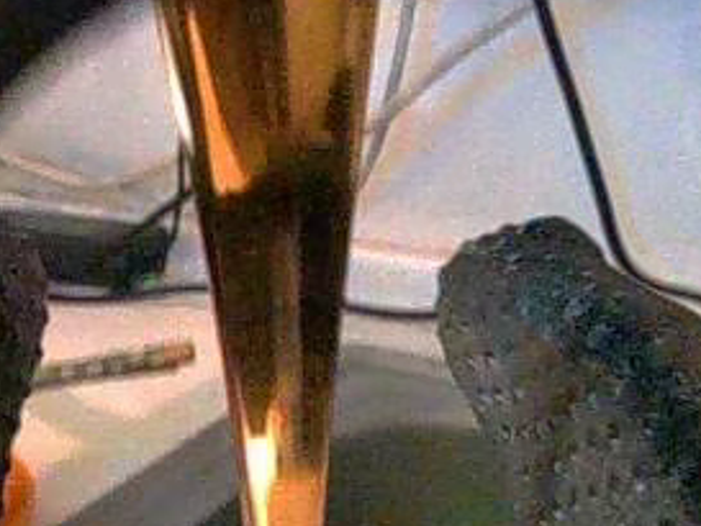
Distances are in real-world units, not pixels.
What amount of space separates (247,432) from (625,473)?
0.03 meters

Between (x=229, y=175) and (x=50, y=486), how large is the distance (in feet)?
1.14

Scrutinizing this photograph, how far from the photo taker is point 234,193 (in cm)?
7.8

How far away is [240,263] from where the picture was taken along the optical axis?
8.1 cm

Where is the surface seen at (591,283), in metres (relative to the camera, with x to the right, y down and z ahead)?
(0.020, 0.002, 0.090)

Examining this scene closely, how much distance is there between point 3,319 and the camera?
8.7 centimetres

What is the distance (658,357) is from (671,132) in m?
0.48

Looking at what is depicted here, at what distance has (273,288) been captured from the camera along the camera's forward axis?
3.22 inches

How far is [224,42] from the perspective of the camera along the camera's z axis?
2.83 inches

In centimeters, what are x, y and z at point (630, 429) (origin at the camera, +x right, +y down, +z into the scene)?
(1.9, 1.1, 7.7)

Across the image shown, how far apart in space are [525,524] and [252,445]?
23 millimetres

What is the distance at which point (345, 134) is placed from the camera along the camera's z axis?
7.9cm

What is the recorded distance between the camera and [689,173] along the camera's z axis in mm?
538

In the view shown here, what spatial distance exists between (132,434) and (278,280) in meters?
0.39

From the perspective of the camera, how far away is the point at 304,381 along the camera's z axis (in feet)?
0.28

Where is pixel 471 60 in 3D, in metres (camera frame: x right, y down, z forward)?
(0.063, -0.109, 0.558)

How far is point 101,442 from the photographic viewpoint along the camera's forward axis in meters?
0.44
